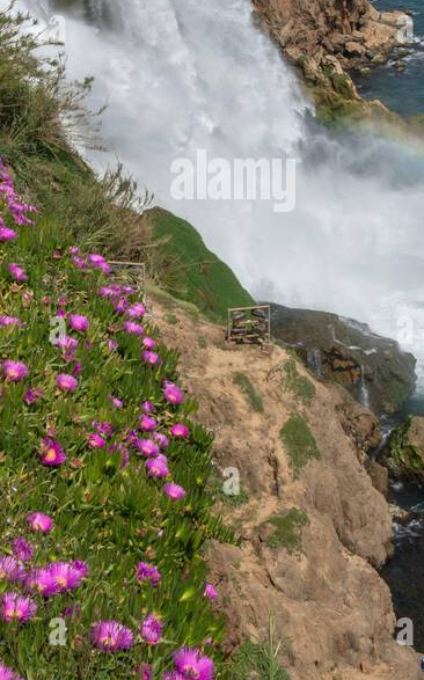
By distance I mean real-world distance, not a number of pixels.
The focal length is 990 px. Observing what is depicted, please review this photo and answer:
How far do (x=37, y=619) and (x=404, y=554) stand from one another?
1220cm

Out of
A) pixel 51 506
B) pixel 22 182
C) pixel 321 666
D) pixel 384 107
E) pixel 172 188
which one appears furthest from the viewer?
pixel 384 107

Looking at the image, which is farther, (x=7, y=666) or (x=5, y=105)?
(x=5, y=105)

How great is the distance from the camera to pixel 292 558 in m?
7.49

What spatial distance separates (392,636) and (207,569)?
145 inches

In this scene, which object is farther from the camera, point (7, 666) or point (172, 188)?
point (172, 188)

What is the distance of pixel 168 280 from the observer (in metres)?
10.3

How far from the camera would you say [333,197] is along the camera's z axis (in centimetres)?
2436

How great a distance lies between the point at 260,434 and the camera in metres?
8.56

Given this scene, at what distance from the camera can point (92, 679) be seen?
3069mm

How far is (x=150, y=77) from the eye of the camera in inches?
788

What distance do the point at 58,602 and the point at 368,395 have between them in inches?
563

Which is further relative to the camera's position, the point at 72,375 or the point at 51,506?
the point at 72,375

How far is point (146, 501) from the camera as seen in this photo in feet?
13.8

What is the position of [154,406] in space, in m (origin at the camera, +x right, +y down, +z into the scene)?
(-0.28, 0.32, 4.95)

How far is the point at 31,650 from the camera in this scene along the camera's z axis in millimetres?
3025

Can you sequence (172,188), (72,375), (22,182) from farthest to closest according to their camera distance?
1. (172,188)
2. (22,182)
3. (72,375)

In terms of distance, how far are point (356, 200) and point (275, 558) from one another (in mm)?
18367

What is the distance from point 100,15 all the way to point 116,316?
51.8 feet

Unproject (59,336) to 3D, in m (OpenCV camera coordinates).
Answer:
(-0.73, -0.02, 4.82)

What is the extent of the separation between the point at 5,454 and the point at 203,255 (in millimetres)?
8922

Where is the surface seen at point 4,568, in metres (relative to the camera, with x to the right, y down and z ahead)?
(-0.66, 0.72, 3.27)

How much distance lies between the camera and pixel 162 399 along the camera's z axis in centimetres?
503
